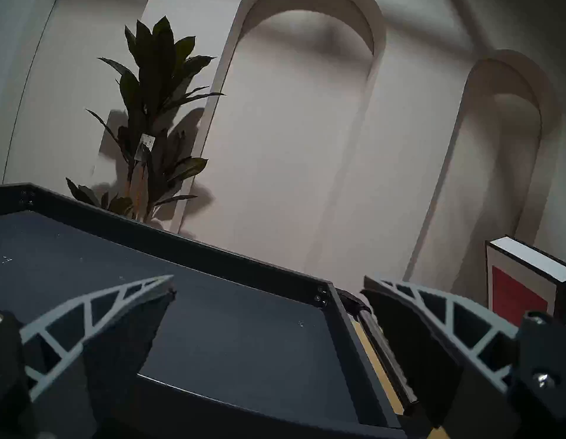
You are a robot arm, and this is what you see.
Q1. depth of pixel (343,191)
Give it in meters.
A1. about 1.49 m

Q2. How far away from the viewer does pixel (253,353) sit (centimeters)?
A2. about 37 cm

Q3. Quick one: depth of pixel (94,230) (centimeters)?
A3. about 54 cm

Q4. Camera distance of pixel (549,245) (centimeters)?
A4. about 159 cm

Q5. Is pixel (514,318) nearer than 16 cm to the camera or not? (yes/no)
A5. no

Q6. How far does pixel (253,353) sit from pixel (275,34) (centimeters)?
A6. about 170 cm

